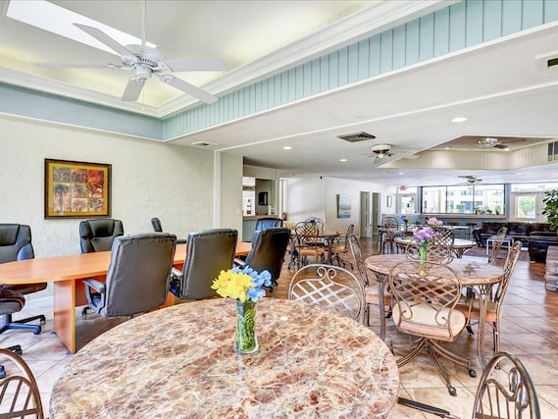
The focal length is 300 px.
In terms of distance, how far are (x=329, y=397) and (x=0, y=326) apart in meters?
3.44

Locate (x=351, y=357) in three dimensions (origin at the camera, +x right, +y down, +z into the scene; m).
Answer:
(0.26, 0.54, 1.09)

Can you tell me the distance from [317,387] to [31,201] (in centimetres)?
440

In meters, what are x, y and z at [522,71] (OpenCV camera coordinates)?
(1.88, -1.07, 2.30)

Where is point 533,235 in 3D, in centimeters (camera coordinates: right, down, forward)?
(642, 67, 749)

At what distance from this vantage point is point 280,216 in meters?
11.2

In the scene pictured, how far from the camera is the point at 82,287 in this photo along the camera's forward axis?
124 inches

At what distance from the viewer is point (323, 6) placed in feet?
8.00

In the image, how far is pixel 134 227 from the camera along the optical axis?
4.78m

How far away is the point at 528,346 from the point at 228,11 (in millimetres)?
3914

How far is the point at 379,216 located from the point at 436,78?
11.7 metres

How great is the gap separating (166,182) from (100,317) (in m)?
2.41

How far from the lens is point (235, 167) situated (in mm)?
6320

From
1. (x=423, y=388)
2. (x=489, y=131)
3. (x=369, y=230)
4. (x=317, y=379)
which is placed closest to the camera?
(x=317, y=379)

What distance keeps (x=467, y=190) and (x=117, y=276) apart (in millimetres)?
13063

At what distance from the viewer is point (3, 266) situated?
266 cm

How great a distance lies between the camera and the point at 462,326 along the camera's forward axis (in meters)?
2.07

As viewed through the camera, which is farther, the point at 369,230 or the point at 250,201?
the point at 369,230

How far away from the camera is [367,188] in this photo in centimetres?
1268

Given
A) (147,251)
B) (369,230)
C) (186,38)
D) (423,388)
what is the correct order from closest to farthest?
(423,388) → (147,251) → (186,38) → (369,230)

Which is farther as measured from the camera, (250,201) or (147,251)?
(250,201)

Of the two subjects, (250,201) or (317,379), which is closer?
(317,379)

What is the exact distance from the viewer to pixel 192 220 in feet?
18.0
